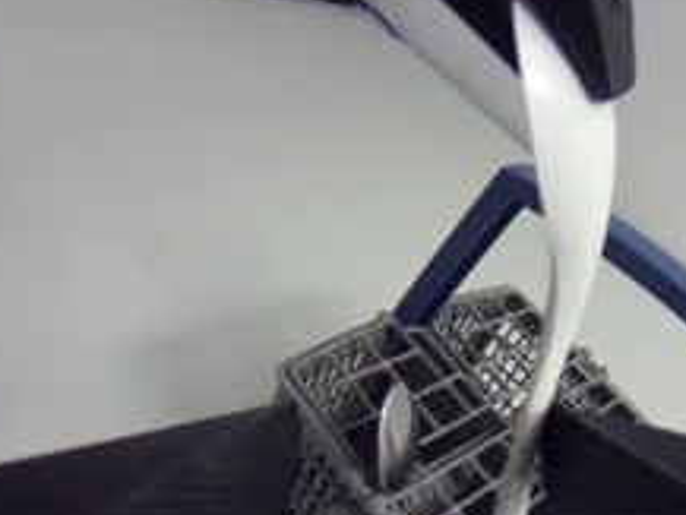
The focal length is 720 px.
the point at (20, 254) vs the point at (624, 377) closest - the point at (20, 254)
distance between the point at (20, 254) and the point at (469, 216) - 28.8 centimetres
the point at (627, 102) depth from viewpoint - 69.9 centimetres
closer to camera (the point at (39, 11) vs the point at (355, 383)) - the point at (355, 383)
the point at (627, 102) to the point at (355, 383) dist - 56.4 centimetres
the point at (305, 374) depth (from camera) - 26.5 centimetres
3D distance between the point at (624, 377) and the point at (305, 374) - 36.0 centimetres
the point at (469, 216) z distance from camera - 26.2 centimetres
